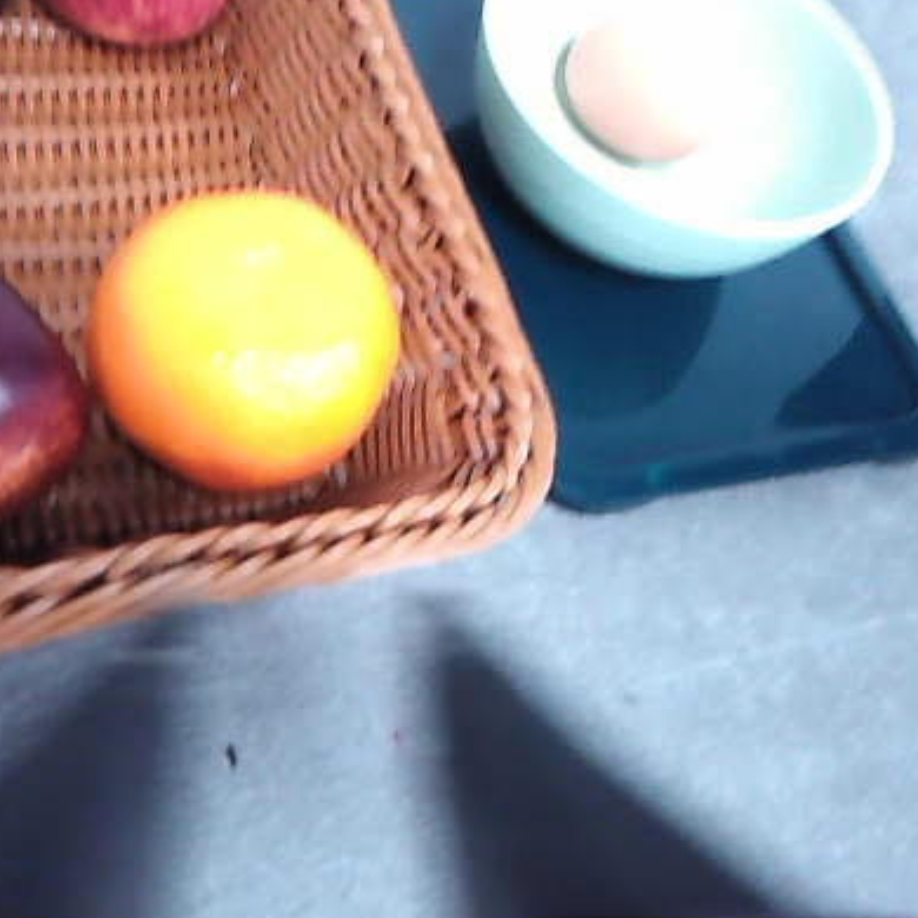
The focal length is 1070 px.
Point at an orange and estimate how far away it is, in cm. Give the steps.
Location: (245, 323)
Opposite edges: (116, 252), (368, 420)
Span in the image = sqrt((368 - 116)^2 + (420 - 252)^2) = 303 px
Physical span ≈ 7.3 cm
Distance = focal length * physical span / span in the image = 1070 * 7.3 / 303 = 25.8 cm
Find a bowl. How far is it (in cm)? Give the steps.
Location: (799, 156)
Opposite edges: (477, 71), (890, 123)
Span in the image = sqrt((890 - 477)^2 + (123 - 71)^2) = 416 px
Physical span ≈ 14.0 cm
Distance = focal length * physical span / span in the image = 1070 * 14.0 / 416 = 36.0 cm
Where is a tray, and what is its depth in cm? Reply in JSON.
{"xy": [785, 368], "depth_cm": 36.6}
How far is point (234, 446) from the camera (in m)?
0.24
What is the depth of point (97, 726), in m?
0.09
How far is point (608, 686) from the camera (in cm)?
29.6
